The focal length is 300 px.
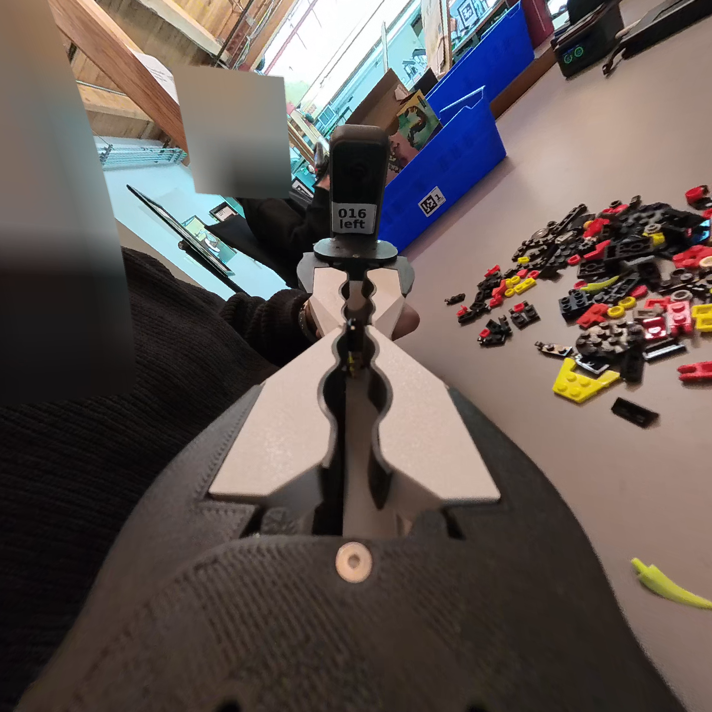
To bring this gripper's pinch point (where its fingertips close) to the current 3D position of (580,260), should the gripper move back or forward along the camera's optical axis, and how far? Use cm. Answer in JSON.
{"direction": "forward", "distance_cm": 8.4}

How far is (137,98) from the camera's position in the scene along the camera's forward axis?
61.06 inches

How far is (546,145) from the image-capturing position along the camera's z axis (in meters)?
0.411

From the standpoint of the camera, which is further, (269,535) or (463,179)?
(463,179)

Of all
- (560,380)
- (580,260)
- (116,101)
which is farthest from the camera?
(116,101)

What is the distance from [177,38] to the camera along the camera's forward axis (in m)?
4.001

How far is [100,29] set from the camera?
139.9 cm

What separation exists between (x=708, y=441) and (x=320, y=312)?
0.193 meters

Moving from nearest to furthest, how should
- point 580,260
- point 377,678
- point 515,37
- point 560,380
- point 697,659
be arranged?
point 377,678 < point 697,659 < point 560,380 < point 580,260 < point 515,37

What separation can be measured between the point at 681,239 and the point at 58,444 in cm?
39.1

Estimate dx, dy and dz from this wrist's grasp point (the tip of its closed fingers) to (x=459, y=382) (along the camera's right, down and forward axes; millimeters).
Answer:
(86, 36, 95)

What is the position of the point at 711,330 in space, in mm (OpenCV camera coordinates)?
(175, -12, 147)

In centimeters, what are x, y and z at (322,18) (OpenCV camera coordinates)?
(-52.6, -535.5, 473.8)

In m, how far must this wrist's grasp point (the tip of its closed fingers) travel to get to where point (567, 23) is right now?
0.761

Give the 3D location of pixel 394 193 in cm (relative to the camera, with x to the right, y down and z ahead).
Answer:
(6.3, -26.8, 49.4)

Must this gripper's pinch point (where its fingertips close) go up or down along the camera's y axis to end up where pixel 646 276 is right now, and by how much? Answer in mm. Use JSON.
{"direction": "up", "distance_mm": 35}

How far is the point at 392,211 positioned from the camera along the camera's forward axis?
1.678 ft

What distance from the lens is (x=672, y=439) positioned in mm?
134

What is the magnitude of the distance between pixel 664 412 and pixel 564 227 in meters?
0.197

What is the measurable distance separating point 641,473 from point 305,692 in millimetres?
166

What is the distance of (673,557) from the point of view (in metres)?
0.113

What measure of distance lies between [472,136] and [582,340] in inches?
16.99

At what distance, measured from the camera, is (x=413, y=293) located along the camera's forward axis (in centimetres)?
41.3

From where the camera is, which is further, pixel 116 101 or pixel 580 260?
pixel 116 101

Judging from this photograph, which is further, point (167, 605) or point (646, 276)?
point (646, 276)

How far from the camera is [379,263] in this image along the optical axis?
0.244 metres

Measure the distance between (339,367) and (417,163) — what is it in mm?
490
